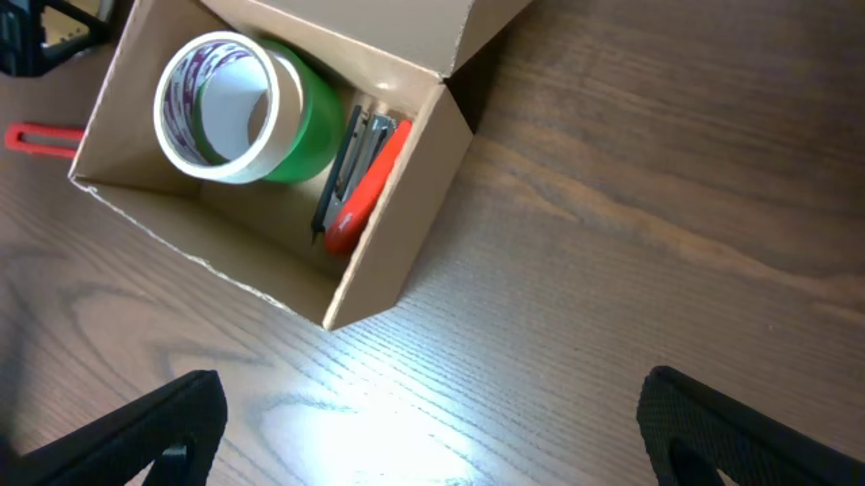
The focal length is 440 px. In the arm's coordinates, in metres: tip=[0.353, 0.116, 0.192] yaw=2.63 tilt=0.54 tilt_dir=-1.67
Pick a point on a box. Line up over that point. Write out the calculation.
Box: pixel (385, 46)
Where the gripper would land: (501, 312)
Error right in the picture ~ -0.046 m
Error up in the picture ~ 0.135 m
Picture right, in the arm's axes = (cos(yaw), sin(yaw)) = (cos(2.63), sin(2.63)) = (-0.872, 0.490)
Picture up, in the arm's axes = (-sin(yaw), cos(yaw)) = (-0.490, -0.872)
Move = error right * picture right + error up * picture up = -0.046 * (-0.872, 0.490) + 0.135 * (-0.490, -0.872) = (-0.026, -0.140) m
Target = tip + move = (0.353, 0.116) + (-0.026, -0.140) = (0.327, -0.024) m
Length of the move = sqrt((-0.026)**2 + (-0.140)**2) = 0.142 m
Lined up before the move (within 0.02 m)? 0.142 >= 0.02, so no
